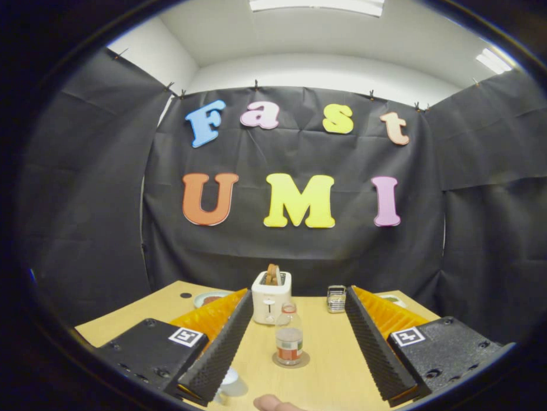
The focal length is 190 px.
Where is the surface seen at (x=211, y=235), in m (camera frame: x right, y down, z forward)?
(-0.320, 0.171, 0.946)

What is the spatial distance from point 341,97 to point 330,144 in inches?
17.94

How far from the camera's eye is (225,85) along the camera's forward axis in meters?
1.136

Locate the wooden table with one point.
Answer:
(329, 372)

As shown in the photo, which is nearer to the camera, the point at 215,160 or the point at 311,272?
the point at 311,272

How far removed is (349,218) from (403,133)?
758 millimetres

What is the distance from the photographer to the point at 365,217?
0.884m

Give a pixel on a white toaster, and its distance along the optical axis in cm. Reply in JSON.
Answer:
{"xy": [270, 297], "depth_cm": 52.7}

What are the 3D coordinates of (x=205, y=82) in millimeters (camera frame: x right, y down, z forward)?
(-589, -1125, 1164)

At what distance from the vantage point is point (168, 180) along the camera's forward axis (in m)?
1.020

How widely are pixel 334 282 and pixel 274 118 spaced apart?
42.93 inches

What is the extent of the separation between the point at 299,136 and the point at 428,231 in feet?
3.169

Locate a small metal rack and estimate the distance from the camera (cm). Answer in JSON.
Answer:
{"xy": [336, 299], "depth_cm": 62.1}

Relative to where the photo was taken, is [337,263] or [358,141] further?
[358,141]

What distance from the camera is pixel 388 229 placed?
863 millimetres

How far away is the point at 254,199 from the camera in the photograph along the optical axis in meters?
0.962

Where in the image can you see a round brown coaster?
(302, 363)

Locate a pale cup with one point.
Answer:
(229, 378)

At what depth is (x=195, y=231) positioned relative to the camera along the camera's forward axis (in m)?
0.960

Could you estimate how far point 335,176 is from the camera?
95.5 cm

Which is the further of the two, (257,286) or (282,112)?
(282,112)

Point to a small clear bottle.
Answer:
(289, 336)

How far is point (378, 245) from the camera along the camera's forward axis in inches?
33.75
